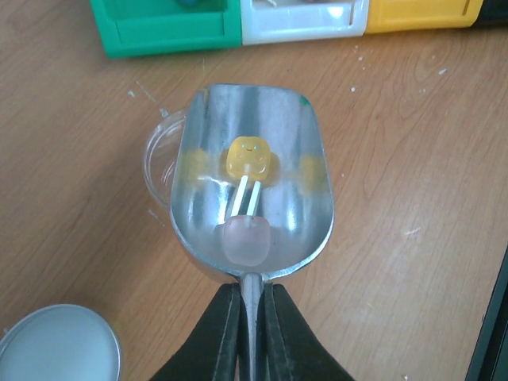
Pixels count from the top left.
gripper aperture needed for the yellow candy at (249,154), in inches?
about 0.8 inches

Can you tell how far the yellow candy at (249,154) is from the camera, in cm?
about 14.1 centimeters

